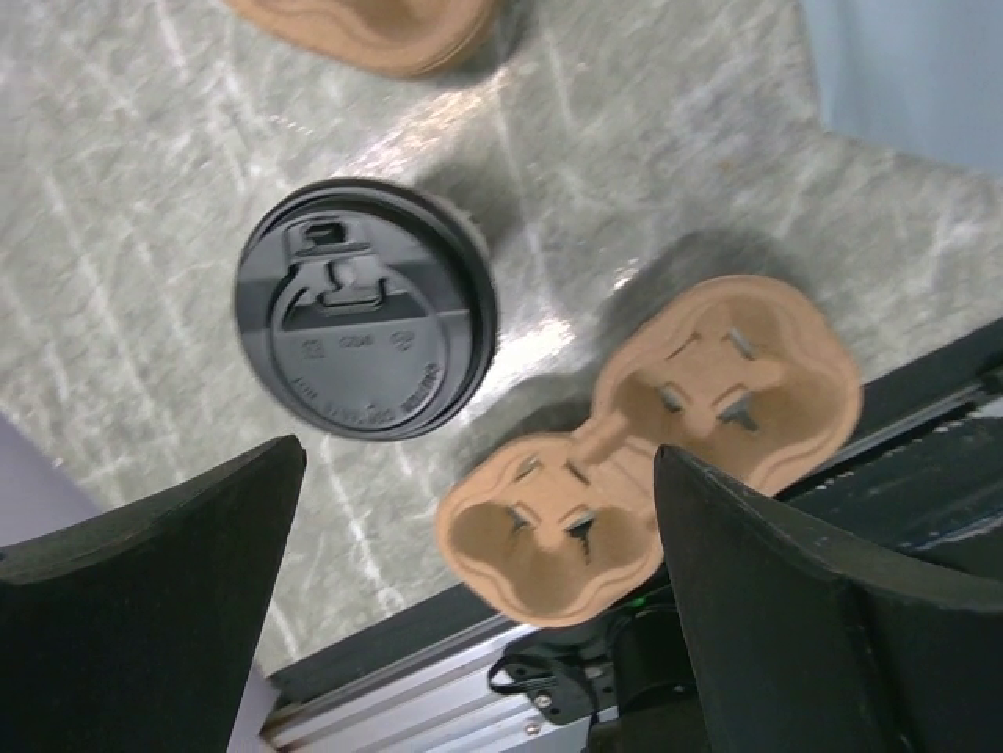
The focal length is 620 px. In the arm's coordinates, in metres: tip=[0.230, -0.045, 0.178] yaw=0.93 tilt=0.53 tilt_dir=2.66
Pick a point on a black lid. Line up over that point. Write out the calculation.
Black lid: at (367, 312)
Where the gripper would land: (523, 298)
Offset right in the image ~ -0.041 m
Offset up in the image ~ 0.020 m (as if seen from straight overhead; perspective puts the point's pixel below the landing spot)
Image right, in the arm's axes = (cos(yaw), sin(yaw)) = (cos(0.93), sin(0.93)) = (0.598, 0.802)
Image up, in the arm's axes = (-sin(yaw), cos(yaw)) = (-0.802, 0.598)
Move = offset right * image right + offset up * image up = -0.041 * (0.598, 0.802) + 0.020 * (-0.802, 0.598) = (-0.041, -0.021) m
Target = tip + move = (0.230, -0.045) + (-0.041, -0.021) = (0.189, -0.066) m
Length of the move = sqrt((-0.041)**2 + (-0.021)**2) = 0.046 m
Lined up already (within 0.02 m)? 0.046 >= 0.02, so no
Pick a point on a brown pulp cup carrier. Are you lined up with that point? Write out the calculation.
Brown pulp cup carrier: at (740, 377)
Where the gripper would land: (523, 298)
Offset right in the image ~ 0.112 m
Offset up in the image ~ -0.038 m
Image right, in the arm's axes = (cos(yaw), sin(yaw)) = (cos(0.93), sin(0.93)) = (0.598, 0.802)
Image up, in the arm's axes = (-sin(yaw), cos(yaw)) = (-0.802, 0.598)
Move = offset right * image right + offset up * image up = 0.112 * (0.598, 0.802) + (-0.038) * (-0.802, 0.598) = (0.097, 0.067) m
Target = tip + move = (0.230, -0.045) + (0.097, 0.067) = (0.327, 0.022) m
Length of the move = sqrt(0.097**2 + 0.067**2) = 0.118 m
Lined up (within 0.02 m)? 0.118 >= 0.02, so no
